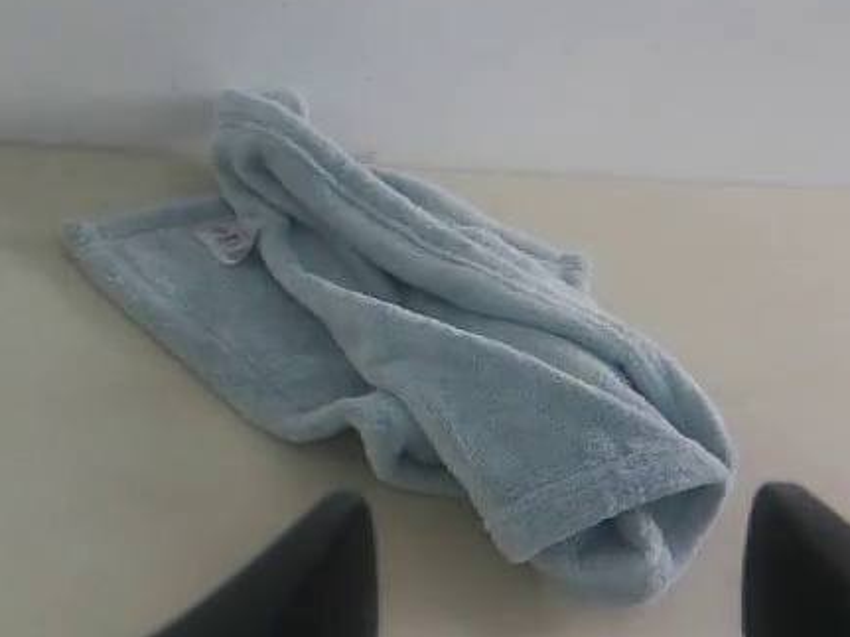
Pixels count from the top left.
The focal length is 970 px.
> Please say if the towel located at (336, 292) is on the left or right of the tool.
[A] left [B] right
A
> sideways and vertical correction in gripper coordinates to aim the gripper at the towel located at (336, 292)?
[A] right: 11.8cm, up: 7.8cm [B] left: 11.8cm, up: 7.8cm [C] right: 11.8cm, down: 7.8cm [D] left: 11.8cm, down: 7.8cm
D
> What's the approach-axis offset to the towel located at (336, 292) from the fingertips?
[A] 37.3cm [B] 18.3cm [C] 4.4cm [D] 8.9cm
A
